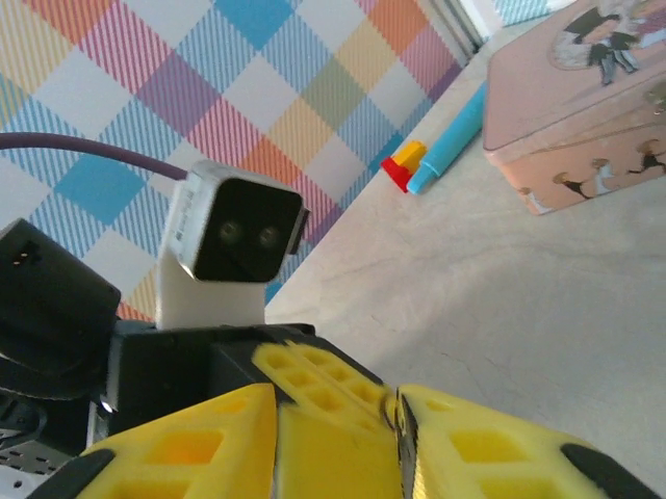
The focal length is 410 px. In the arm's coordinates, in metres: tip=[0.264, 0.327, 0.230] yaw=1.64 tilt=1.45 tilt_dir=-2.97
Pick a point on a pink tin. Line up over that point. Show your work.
Pink tin: at (583, 114)
Where the gripper would land: below the image
Gap right in the image ≈ 0.130 m
Gap up in the image ≈ 0.236 m
Image right, in the arm's axes = (cos(yaw), sin(yaw)) = (cos(1.64), sin(1.64)) = (-0.069, 0.998)
Image up, in the arm's axes = (-sin(yaw), cos(yaw)) = (-0.998, -0.069)
Move = gap right * image right + gap up * image up = 0.130 * (-0.069, 0.998) + 0.236 * (-0.998, -0.069) = (-0.244, 0.113) m
Goal = tip + move = (0.264, 0.327) + (-0.244, 0.113) = (0.020, 0.440) m
Length of the move = sqrt((-0.244)^2 + 0.113^2) = 0.269 m
Lined up before the move (within 0.02 m)? 0.269 >= 0.02, so no
